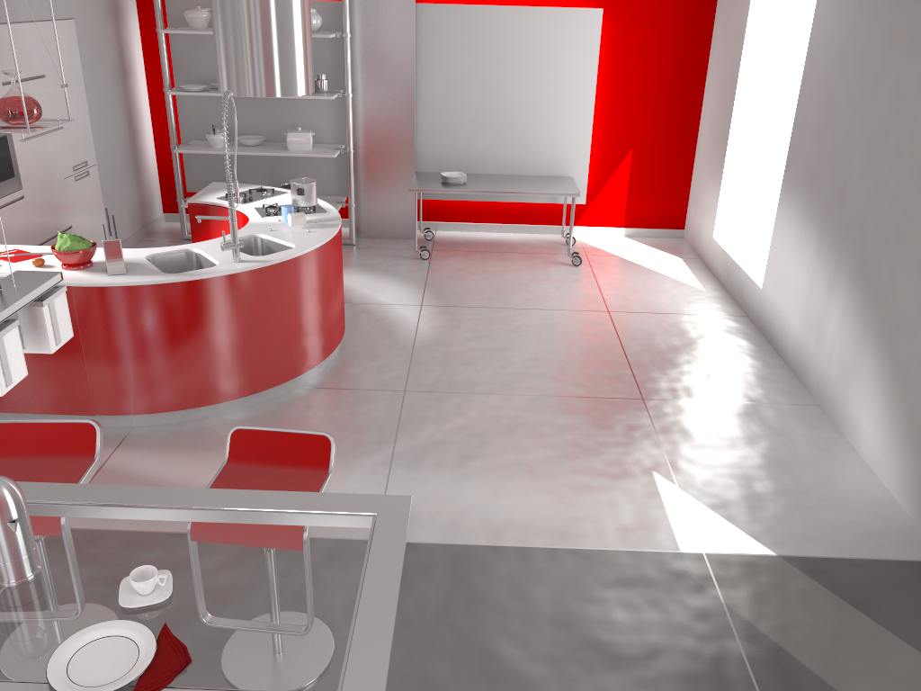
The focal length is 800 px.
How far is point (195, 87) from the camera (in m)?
7.176
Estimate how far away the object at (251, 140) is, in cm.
756.9
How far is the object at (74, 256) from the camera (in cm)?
436.8
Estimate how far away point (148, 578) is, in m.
1.847
